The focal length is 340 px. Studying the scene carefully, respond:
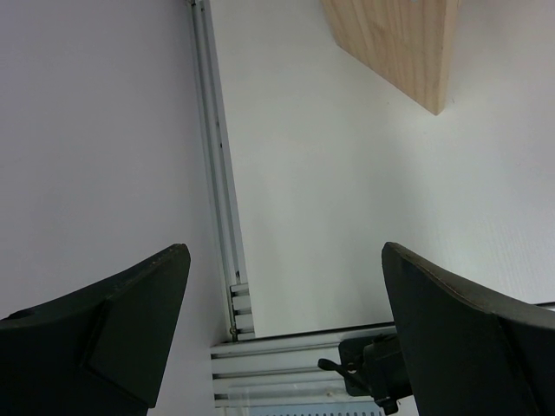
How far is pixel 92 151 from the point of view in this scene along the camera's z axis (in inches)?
16.45

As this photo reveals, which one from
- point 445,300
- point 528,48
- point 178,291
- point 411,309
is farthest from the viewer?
point 528,48

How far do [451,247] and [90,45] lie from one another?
0.545 m

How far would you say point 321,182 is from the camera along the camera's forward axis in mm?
513

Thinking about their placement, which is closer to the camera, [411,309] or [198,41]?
[411,309]

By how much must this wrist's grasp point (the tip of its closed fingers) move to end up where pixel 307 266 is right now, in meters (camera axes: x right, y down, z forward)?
(0.037, 0.067, 0.353)

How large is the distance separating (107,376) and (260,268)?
448mm

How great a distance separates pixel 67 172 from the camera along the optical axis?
0.380 m

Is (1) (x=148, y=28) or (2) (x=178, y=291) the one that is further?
(1) (x=148, y=28)

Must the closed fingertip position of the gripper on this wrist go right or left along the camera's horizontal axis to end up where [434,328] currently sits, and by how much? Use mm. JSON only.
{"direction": "right", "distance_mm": 42}

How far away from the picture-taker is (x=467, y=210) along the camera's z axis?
431mm

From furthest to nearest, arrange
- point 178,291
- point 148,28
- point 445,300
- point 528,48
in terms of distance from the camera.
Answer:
point 148,28
point 528,48
point 178,291
point 445,300

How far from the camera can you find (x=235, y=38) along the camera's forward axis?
61.9cm

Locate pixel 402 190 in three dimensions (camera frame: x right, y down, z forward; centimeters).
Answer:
(16.7, -2.5, 46.6)

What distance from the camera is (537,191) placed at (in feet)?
1.331

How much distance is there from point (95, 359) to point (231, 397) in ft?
1.651

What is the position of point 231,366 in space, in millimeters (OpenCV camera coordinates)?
(-78, 245, 523)

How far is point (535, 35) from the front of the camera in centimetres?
43.2

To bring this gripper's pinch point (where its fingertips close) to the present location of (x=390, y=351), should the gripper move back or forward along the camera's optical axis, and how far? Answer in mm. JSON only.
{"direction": "forward", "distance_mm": 176}

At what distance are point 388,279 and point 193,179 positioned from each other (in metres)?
0.504

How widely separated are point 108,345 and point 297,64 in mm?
553

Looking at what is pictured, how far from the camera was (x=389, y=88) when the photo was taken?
0.495 meters

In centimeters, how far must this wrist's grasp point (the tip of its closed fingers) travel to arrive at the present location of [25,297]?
29.7

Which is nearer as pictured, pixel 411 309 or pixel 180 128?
pixel 411 309

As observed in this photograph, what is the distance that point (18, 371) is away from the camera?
0.194ft

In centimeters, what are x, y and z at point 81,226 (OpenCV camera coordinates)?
(-22.8, 2.1, 38.3)
